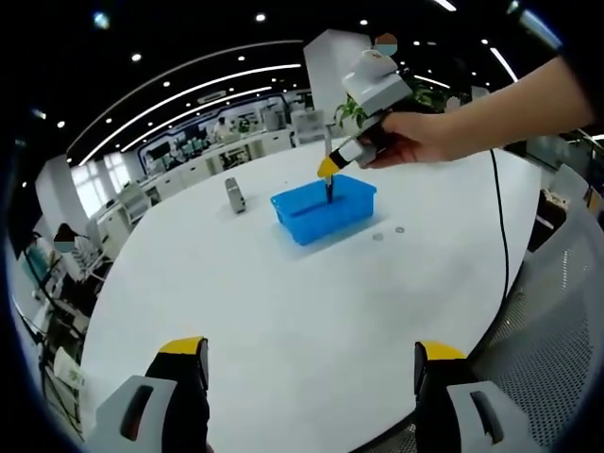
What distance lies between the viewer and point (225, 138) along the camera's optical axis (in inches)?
160.10

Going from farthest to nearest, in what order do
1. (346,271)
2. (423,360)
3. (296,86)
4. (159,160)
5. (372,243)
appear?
(296,86), (159,160), (372,243), (346,271), (423,360)

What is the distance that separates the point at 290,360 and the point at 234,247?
24.5cm

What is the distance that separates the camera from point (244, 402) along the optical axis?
0.472ft

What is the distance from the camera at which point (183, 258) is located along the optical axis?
1.187 feet

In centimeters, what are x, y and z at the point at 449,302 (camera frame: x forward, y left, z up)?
(19.2, -16.4, -6.9)

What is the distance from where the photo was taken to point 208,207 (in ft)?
1.859

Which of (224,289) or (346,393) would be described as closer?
(346,393)

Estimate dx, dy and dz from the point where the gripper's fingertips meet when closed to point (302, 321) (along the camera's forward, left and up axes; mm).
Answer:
(101, 16, -29)

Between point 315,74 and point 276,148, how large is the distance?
1.854 metres

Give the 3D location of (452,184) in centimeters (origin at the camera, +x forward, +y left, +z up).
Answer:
(42.9, -37.9, 16.5)

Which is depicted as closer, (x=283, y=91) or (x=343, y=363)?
(x=343, y=363)

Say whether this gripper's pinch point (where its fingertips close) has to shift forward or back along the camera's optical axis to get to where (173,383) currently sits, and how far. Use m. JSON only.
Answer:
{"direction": "back", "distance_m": 0.065}

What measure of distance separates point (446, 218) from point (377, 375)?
1.016ft

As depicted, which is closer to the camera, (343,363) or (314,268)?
(343,363)

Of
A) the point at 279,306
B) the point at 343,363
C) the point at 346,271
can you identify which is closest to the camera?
the point at 343,363

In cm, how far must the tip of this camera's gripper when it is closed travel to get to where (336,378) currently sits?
8.2

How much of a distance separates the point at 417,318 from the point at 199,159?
2771mm

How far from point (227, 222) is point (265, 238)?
150mm

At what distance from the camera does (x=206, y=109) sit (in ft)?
12.917

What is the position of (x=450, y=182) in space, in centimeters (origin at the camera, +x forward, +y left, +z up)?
(43.7, -38.0, 17.3)

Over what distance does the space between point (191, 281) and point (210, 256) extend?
0.068m

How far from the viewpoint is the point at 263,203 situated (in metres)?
0.489

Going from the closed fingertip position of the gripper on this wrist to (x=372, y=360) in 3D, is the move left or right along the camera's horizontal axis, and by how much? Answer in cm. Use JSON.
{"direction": "right", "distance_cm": 5.4}

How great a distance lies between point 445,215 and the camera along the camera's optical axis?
325 mm

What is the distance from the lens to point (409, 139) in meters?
0.205

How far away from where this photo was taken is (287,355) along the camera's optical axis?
7.29 inches
